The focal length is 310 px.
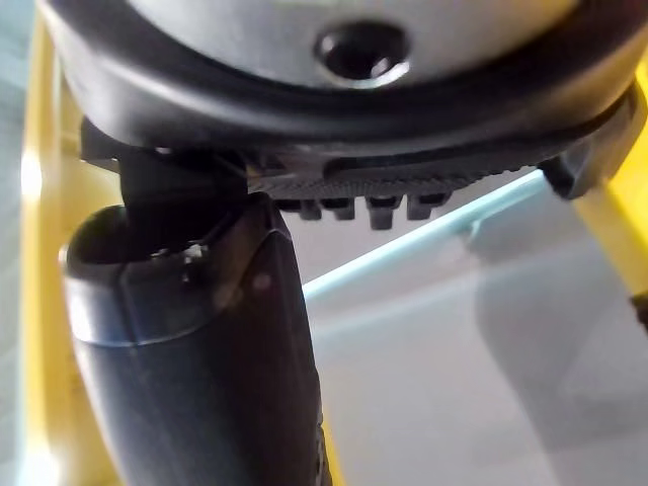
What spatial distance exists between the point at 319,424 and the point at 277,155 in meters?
0.070

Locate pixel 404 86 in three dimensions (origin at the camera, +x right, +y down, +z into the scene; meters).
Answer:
(0.013, -0.028, 0.054)

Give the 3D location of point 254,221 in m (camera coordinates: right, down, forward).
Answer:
(-0.017, -0.006, 0.067)

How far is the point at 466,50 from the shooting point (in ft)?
0.162

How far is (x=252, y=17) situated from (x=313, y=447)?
0.292 ft

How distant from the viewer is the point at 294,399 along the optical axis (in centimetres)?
6.9

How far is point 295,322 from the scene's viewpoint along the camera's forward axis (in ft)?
0.244

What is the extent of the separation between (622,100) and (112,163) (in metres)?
0.111

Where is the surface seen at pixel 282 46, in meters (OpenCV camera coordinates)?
(-0.007, -0.031, 0.047)

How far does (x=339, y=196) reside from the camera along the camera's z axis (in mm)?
87

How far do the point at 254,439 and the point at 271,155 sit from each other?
57mm

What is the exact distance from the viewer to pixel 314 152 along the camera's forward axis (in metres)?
0.062

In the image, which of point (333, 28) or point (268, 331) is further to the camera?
point (268, 331)

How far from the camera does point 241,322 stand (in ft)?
0.197

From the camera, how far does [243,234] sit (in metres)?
0.063

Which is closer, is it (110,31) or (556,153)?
(110,31)

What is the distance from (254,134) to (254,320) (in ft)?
0.120

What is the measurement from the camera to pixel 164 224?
2.35 inches

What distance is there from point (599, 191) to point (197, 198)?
180 mm

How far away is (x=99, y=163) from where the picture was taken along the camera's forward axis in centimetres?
6.3
